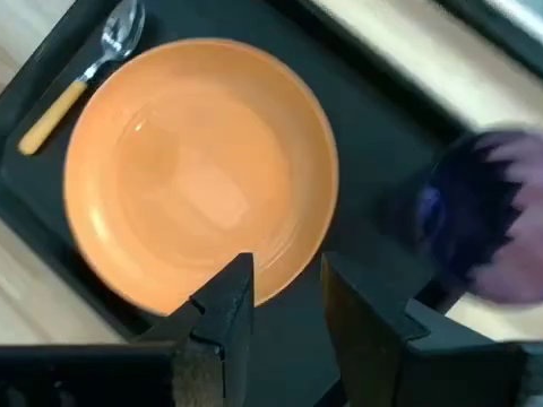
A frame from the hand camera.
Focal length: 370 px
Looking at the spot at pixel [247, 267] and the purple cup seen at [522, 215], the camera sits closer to the spot at pixel [247, 267].
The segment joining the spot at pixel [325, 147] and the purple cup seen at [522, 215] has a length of 16 cm.
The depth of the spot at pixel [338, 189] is 35 cm.
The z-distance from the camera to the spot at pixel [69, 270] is 35 cm.
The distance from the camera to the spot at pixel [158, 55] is 34 cm.
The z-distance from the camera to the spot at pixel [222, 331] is 6 cm.
